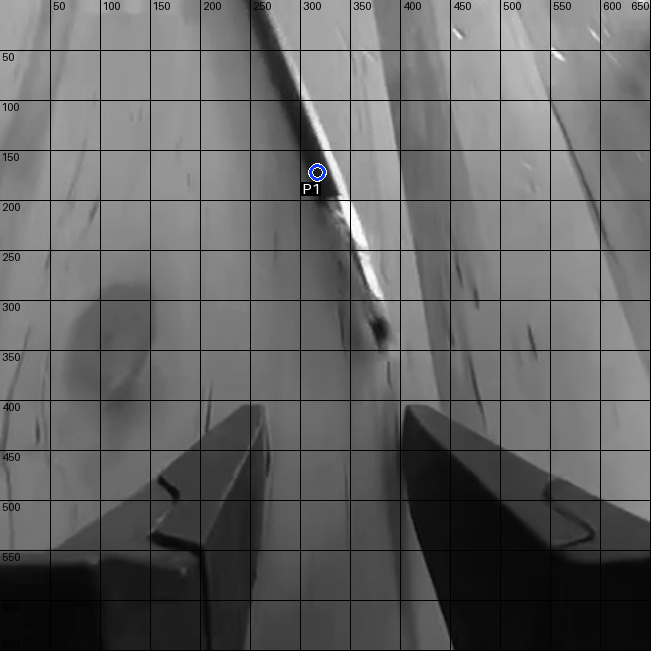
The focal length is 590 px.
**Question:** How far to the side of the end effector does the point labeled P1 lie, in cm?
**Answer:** 0.4cm to the left

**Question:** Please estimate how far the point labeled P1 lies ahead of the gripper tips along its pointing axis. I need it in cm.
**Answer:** about 3.2cm

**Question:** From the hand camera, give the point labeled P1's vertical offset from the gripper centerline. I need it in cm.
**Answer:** 4.3cm up

